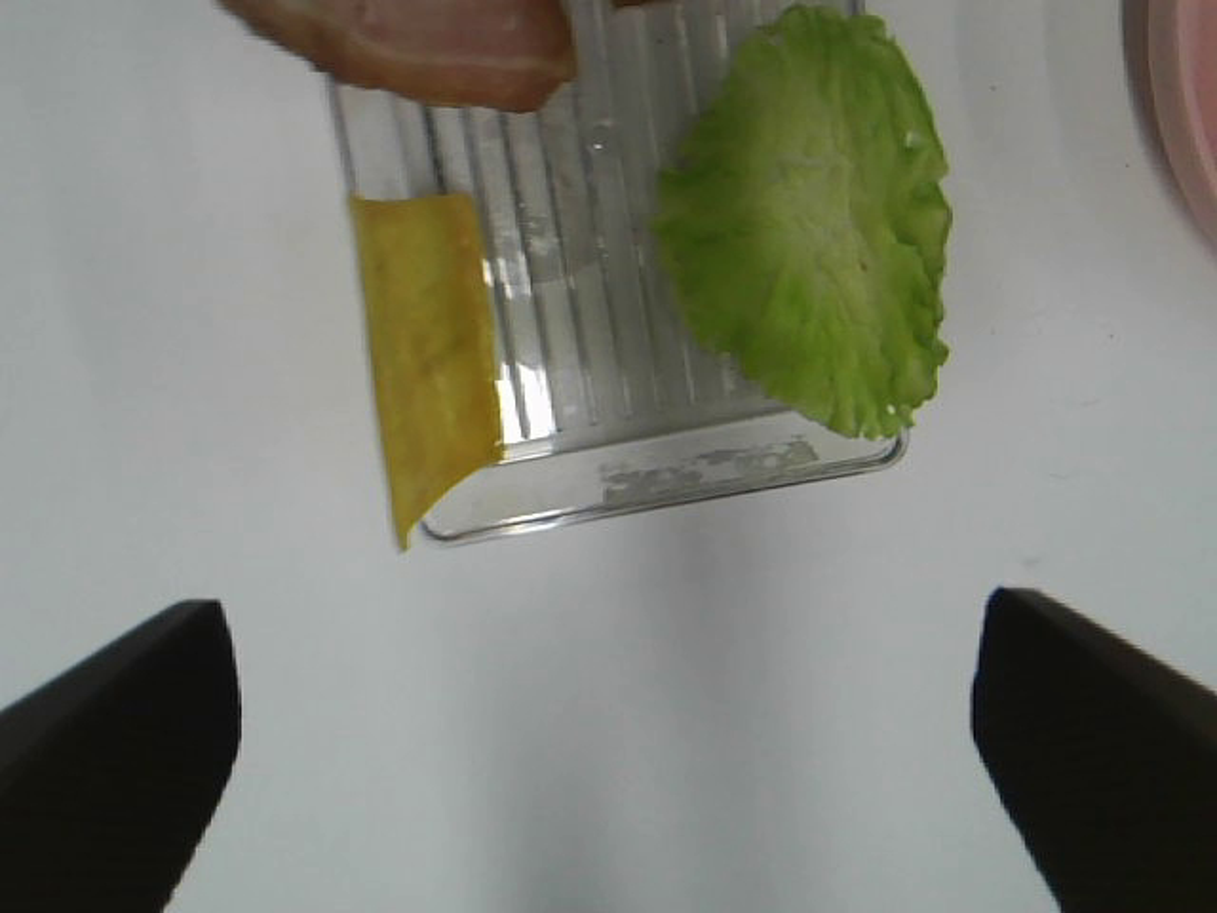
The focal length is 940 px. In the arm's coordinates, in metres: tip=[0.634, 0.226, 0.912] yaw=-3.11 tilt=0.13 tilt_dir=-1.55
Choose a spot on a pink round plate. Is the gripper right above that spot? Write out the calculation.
Pink round plate: pixel (1189, 143)
Going straight down, the gripper lands at: (594, 386)
Gap right in the image ≈ 0.161 m
Gap up in the image ≈ 0.075 m
Image right, in the arm's axes = (cos(yaw), sin(yaw)) = (cos(-3.11), sin(-3.11)) = (-1.000, -0.032)
Image up, in the arm's axes = (-sin(yaw), cos(yaw)) = (0.032, -1.000)
Move = gap right · image right + gap up · image up = 0.161 · (-1.000, -0.032) + 0.075 · (0.032, -1.000) = (-0.159, -0.080) m
New position = tip + move = (0.634, 0.226) + (-0.159, -0.080) = (0.475, 0.146) m
Distance to move = √((-0.159)² + (-0.080)²) = 0.178 m
Lined up (within 0.02 m)? 0.178 ≥ 0.02, so no
